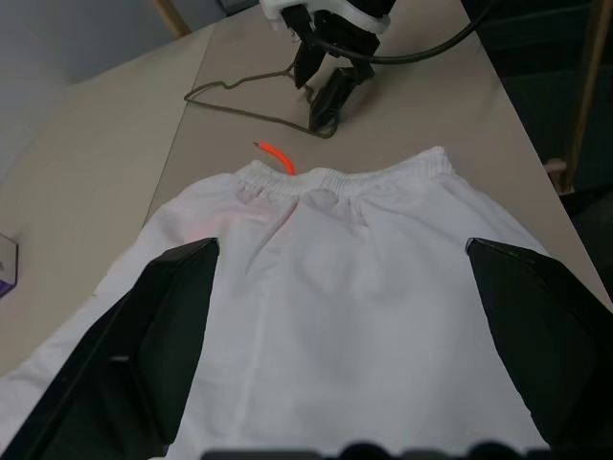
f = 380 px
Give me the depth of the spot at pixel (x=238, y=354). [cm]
25.0cm.

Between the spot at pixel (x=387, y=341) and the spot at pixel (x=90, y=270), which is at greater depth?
The spot at pixel (x=90, y=270).

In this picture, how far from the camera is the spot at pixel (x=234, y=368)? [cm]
24.5cm.

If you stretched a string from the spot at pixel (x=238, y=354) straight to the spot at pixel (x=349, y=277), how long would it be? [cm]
9.0cm.

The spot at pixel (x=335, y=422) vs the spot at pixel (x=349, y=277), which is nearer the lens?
The spot at pixel (x=335, y=422).

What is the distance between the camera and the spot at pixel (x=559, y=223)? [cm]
23.2cm.

